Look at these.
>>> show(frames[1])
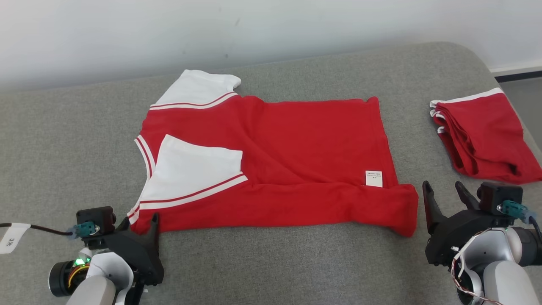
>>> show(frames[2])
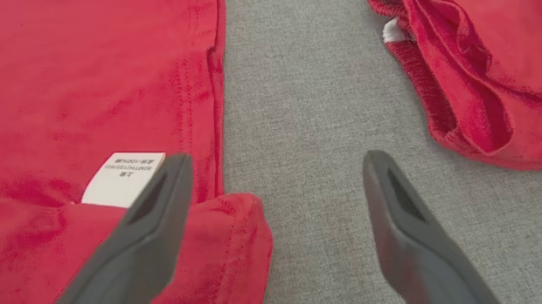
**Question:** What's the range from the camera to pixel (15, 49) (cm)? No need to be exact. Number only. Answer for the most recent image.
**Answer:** 25

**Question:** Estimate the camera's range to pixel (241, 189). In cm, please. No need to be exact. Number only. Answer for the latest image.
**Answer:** 20

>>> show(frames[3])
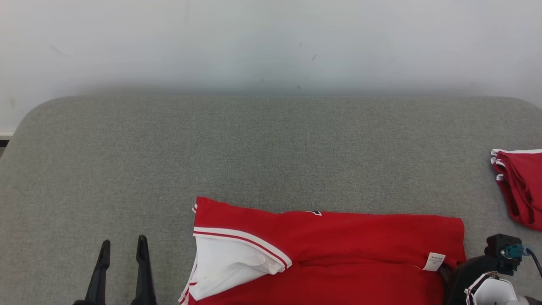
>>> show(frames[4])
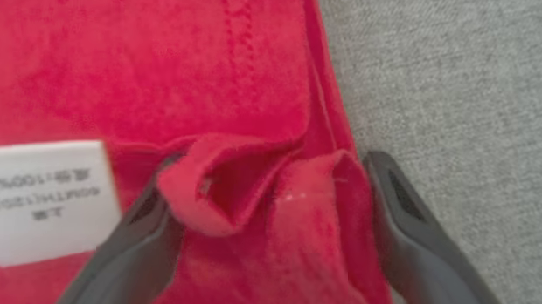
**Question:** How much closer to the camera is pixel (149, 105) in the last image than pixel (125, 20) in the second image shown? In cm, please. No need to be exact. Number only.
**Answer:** 17

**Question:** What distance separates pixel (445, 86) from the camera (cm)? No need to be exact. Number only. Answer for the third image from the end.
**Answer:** 19

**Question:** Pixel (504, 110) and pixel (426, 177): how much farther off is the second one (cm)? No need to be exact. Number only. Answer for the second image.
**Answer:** 3

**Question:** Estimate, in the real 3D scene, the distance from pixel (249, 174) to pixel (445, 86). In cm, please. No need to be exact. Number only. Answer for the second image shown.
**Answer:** 10

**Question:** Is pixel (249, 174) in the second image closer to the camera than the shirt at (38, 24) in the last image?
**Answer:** no

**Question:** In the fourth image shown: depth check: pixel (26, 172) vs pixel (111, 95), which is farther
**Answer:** pixel (111, 95)

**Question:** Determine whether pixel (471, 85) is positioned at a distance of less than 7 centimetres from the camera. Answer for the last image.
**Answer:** no

